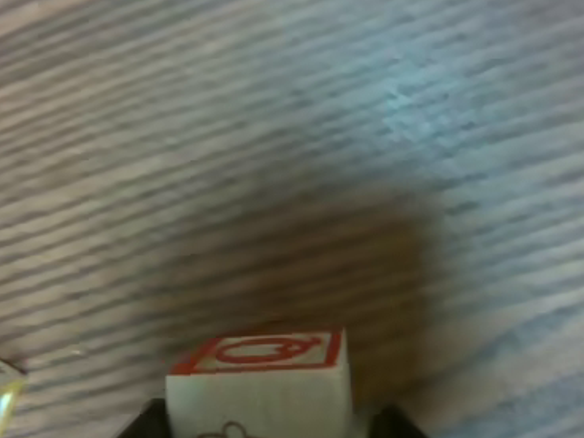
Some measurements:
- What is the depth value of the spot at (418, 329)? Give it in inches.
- 4.2 inches.
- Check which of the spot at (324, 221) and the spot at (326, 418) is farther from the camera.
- The spot at (324, 221).
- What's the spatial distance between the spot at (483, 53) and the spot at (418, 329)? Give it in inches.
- 2.3 inches.
